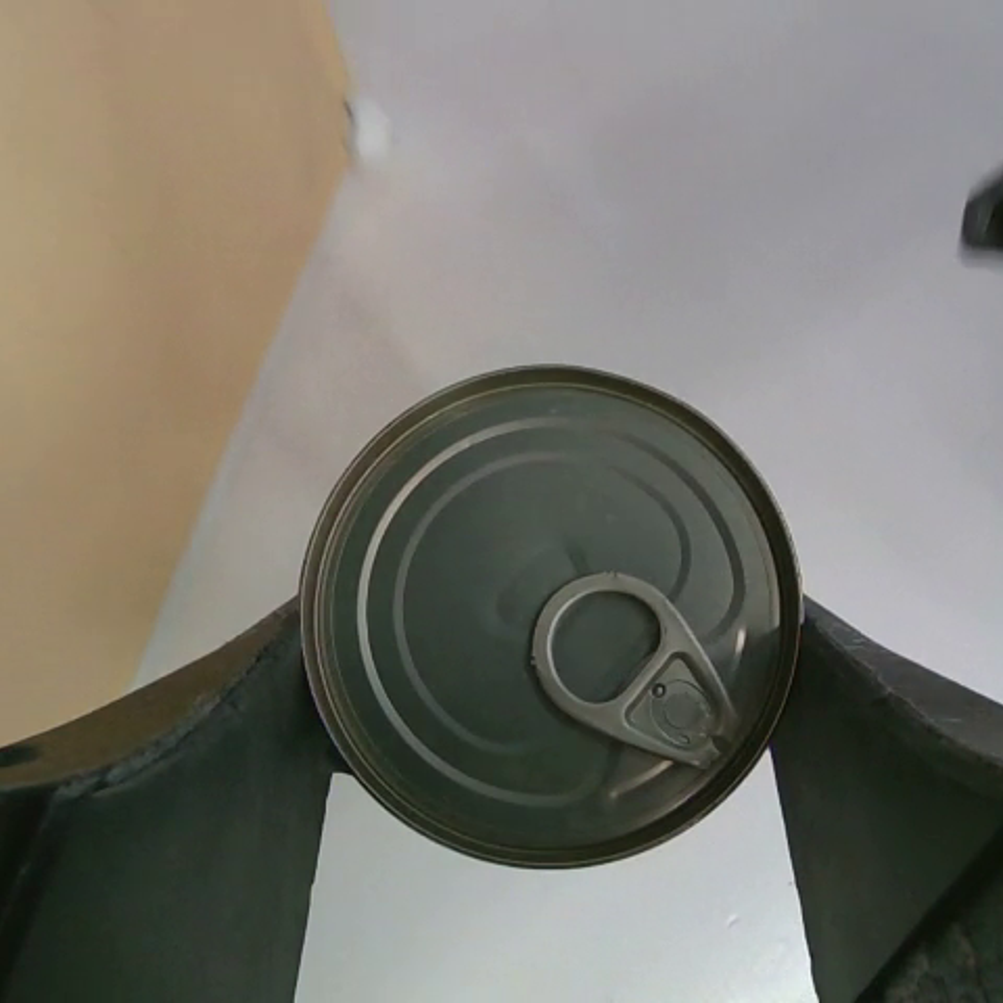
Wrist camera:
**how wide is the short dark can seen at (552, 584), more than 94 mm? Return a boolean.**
false

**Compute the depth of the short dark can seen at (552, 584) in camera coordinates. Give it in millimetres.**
about 120 mm

